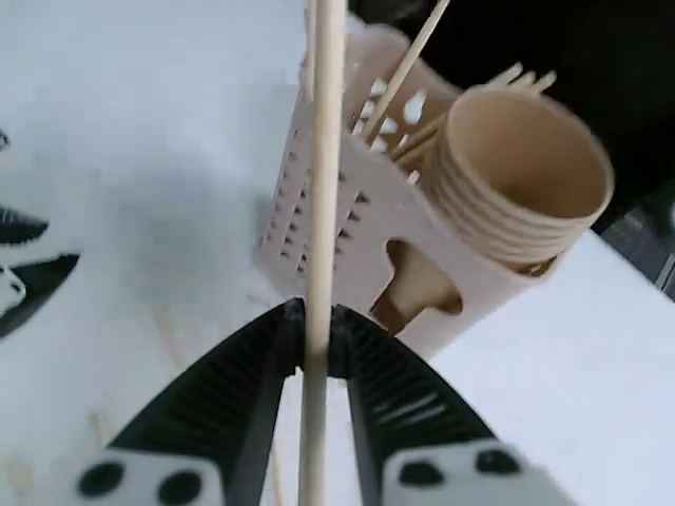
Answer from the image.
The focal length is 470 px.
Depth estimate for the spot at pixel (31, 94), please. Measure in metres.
~0.363 m
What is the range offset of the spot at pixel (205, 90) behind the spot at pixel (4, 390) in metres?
~0.135 m
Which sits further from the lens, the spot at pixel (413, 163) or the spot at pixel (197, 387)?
the spot at pixel (413, 163)
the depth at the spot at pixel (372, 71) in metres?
~0.258 m
